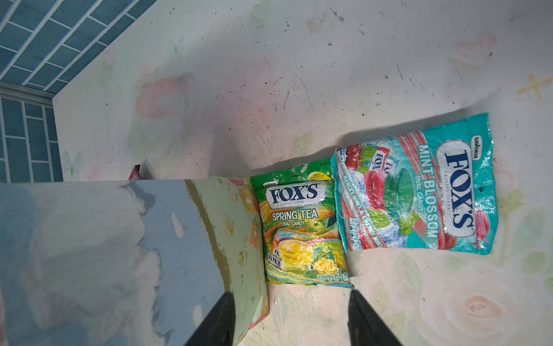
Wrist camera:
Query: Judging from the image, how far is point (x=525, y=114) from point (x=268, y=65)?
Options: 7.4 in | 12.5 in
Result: 12.5 in
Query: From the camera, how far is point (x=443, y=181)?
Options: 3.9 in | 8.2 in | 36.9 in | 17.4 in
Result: 8.2 in
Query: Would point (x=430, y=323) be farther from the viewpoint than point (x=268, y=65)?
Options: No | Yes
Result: No
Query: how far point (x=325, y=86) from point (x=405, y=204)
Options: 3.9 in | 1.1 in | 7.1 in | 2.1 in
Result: 7.1 in
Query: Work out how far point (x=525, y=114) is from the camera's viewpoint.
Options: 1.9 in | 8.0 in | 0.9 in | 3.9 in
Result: 8.0 in
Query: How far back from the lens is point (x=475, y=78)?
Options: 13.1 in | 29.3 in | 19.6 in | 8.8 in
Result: 8.8 in
